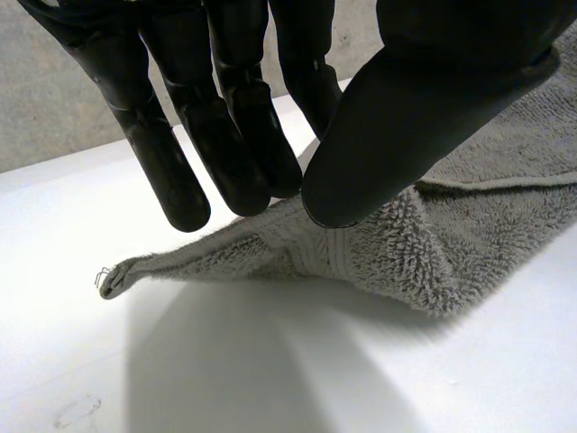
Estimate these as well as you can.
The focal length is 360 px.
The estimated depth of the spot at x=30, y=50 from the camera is 53.1 centimeters.
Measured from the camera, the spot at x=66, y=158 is 58.2 centimeters away.
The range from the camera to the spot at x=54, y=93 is 56.2 centimeters.
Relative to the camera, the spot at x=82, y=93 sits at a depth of 57.6 centimeters.
